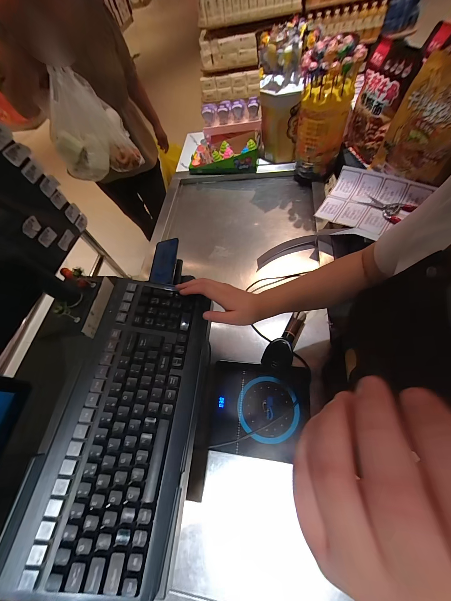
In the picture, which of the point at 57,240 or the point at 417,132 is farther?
the point at 417,132

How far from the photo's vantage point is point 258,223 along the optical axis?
32.07 inches

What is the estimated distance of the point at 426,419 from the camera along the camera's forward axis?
0.255 feet

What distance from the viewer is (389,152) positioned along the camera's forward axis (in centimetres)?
62.7

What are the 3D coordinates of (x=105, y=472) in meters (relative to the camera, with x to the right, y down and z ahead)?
(-0.146, 0.210, 0.285)

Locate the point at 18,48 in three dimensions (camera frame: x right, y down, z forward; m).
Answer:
(-0.612, -0.743, 0.689)

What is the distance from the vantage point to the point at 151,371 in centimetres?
34.6

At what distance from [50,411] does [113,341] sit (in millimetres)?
117

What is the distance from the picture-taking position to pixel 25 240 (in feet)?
1.010

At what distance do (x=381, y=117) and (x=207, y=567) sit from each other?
1.102 m

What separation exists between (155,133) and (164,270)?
1.093m

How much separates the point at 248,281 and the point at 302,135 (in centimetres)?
49.8

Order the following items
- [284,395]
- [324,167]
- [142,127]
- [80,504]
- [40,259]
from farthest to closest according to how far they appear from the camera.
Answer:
[142,127]
[324,167]
[284,395]
[40,259]
[80,504]

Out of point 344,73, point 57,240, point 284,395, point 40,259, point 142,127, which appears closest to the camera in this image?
point 40,259

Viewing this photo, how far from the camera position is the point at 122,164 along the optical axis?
81.2cm

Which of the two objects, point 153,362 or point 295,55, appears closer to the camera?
point 153,362

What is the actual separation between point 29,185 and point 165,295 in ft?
0.782

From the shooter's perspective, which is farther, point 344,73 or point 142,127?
point 142,127

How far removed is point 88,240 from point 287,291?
4.873ft

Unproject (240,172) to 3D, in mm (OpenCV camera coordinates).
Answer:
(60, -501, 910)

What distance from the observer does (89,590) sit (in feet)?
0.787

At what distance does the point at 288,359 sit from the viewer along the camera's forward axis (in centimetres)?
58.7

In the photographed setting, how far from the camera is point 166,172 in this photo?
1.438 metres
